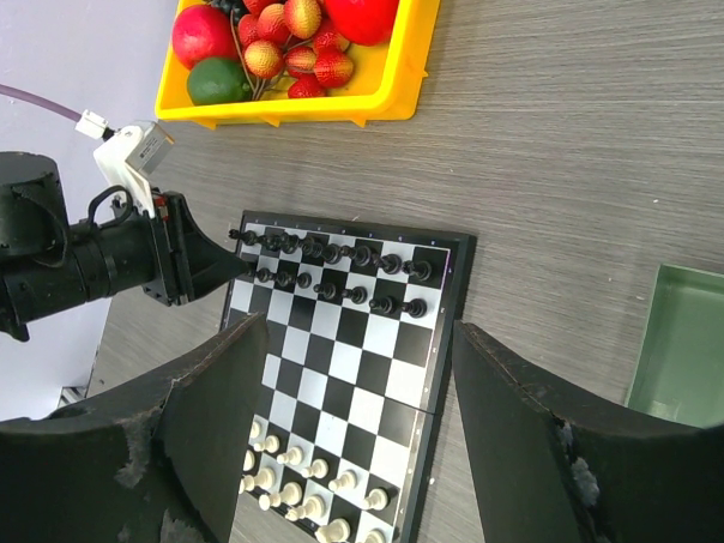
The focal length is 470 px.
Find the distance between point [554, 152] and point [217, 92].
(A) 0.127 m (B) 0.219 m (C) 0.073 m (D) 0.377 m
D
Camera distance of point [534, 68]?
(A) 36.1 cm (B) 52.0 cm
A
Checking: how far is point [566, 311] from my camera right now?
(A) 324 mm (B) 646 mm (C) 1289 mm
A
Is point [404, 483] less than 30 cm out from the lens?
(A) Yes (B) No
B
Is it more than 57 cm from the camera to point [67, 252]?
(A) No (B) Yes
A
